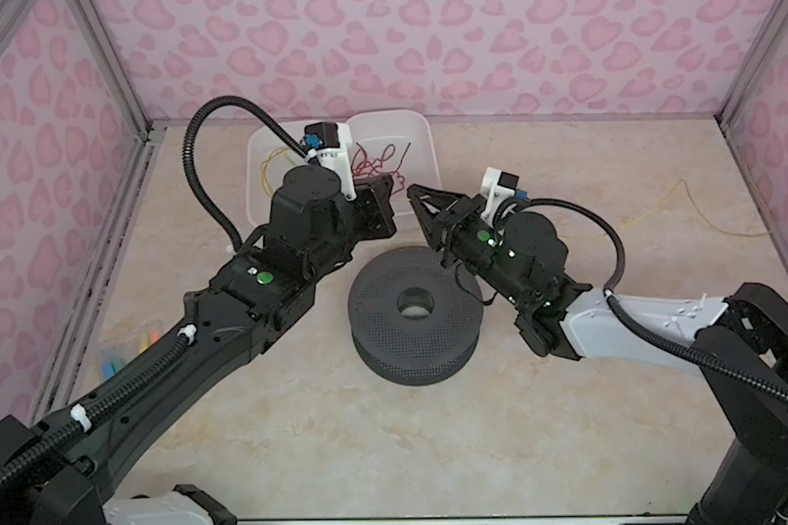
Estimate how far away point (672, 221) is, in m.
1.078
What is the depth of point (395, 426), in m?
0.859
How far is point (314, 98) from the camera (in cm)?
122.6
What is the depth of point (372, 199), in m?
0.683
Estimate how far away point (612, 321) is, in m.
0.607
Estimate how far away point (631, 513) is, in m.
0.790
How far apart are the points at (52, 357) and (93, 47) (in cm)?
52.4
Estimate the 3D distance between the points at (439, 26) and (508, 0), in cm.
13.0
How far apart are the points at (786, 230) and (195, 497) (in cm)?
104.2
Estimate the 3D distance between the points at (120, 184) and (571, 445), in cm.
93.1
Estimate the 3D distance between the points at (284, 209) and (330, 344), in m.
0.425
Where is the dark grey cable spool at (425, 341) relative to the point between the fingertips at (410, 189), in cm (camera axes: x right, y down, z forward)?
2.2, 21.4, 4.1
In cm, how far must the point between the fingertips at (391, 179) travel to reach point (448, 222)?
10.3
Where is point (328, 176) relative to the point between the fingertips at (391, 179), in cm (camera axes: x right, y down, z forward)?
-5.9, -0.4, -18.1
